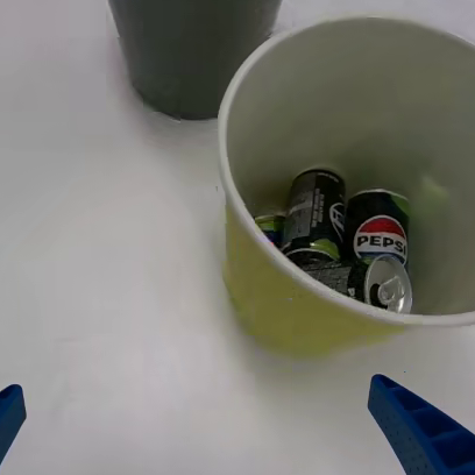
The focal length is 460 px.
Tell me how wide the can at pixel (374, 222) is. ~49 mm
